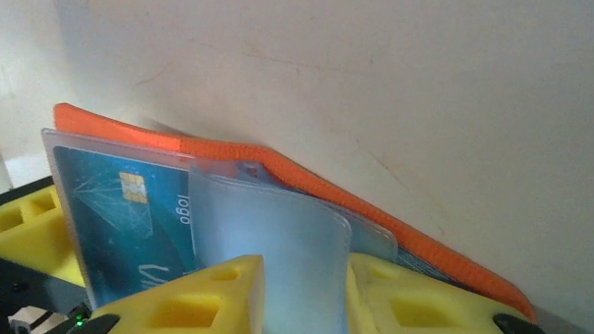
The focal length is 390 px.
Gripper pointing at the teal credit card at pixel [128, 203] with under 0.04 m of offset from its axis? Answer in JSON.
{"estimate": false}
